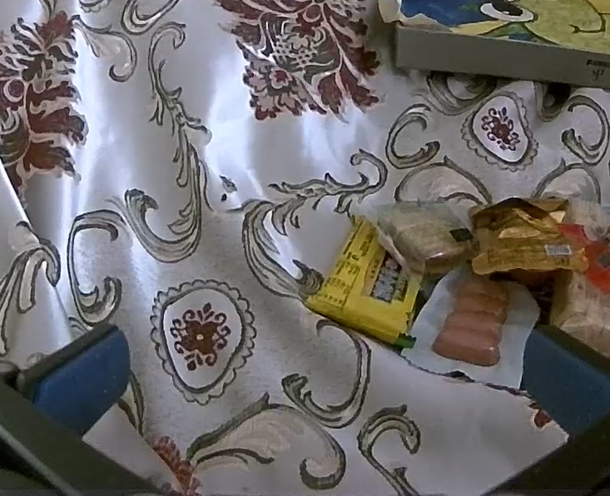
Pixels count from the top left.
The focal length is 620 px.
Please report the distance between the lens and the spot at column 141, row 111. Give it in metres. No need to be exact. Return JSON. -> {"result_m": 0.42}
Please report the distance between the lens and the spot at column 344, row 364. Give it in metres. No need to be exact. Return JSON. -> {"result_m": 0.30}
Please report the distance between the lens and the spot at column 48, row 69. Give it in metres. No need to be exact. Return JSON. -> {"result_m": 0.38}
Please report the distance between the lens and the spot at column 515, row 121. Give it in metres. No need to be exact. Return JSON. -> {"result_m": 0.46}
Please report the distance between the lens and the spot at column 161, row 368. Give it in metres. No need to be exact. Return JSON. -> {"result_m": 0.29}
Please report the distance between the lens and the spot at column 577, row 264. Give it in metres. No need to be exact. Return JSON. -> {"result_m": 0.31}
